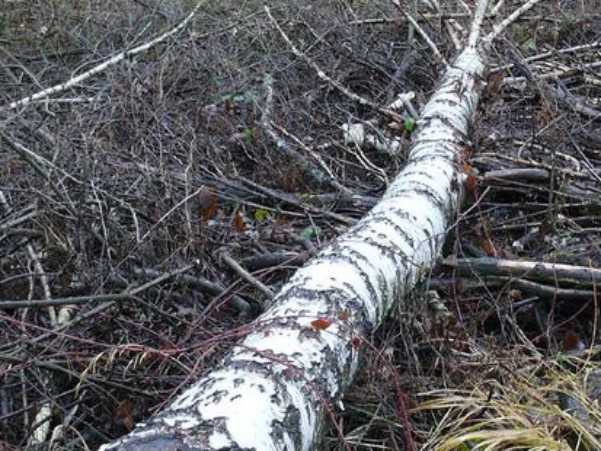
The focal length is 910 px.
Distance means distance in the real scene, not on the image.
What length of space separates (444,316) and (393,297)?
0.34 meters

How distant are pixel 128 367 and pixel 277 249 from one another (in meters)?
0.90

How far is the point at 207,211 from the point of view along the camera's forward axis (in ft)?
11.9

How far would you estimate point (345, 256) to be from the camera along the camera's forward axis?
2708mm

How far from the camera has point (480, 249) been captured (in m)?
3.49

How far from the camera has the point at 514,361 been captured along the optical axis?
2.86 meters

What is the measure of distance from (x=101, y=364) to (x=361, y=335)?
2.66 ft

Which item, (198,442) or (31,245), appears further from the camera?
(31,245)

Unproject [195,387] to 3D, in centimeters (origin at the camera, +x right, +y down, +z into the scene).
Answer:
(-24, 38, 211)

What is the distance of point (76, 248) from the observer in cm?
319

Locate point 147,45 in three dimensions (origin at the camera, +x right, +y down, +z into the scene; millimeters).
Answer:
(-766, -903, 4798)

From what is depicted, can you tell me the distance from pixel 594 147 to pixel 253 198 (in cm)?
160

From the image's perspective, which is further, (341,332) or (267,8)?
(267,8)

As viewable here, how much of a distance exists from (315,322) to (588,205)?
180 cm

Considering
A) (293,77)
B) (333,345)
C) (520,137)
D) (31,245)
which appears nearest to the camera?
(333,345)

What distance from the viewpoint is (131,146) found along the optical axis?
404cm

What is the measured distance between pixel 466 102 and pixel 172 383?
212 cm

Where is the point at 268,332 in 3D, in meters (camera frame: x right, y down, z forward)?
(-0.08, 0.27, 2.33)

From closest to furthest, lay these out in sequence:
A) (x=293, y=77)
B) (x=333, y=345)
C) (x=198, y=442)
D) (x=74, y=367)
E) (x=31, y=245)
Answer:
1. (x=198, y=442)
2. (x=333, y=345)
3. (x=74, y=367)
4. (x=31, y=245)
5. (x=293, y=77)

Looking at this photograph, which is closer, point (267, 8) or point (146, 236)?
point (146, 236)

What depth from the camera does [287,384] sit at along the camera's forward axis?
214 centimetres

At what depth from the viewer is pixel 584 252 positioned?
3.38 meters

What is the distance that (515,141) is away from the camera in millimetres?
4161
